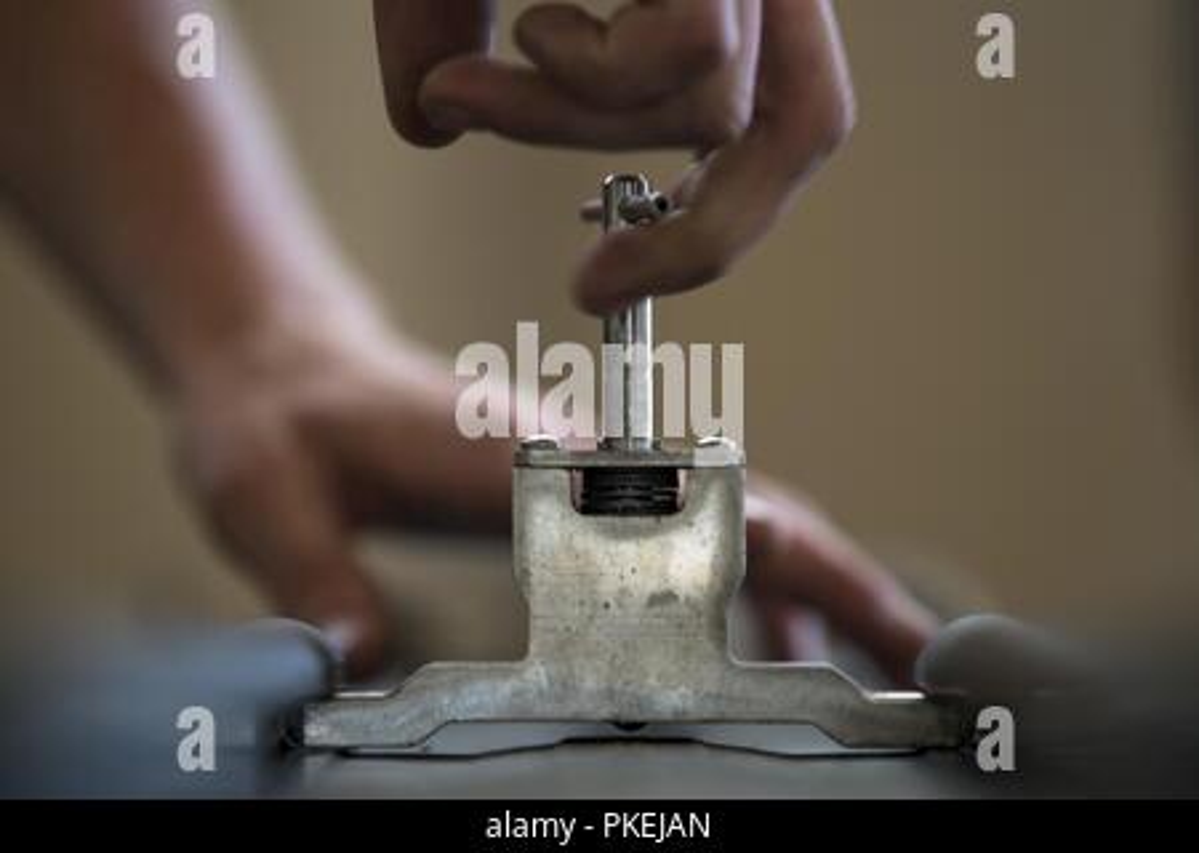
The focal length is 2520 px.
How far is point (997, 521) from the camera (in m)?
0.597
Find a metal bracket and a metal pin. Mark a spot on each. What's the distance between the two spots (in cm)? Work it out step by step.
Metal bracket: pixel (630, 633), depth ≈ 54.3 cm
Metal pin: pixel (627, 323), depth ≈ 56.3 cm
Gap across the image ≈ 6.8 cm
Depth gap = 56.3 - 54.3 = 2.0 cm
Distance = √(gap across the image² + depth gap²) = √(6.8² + 2.0²) = 7.1 cm
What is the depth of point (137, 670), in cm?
59.4
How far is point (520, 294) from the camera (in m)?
0.601
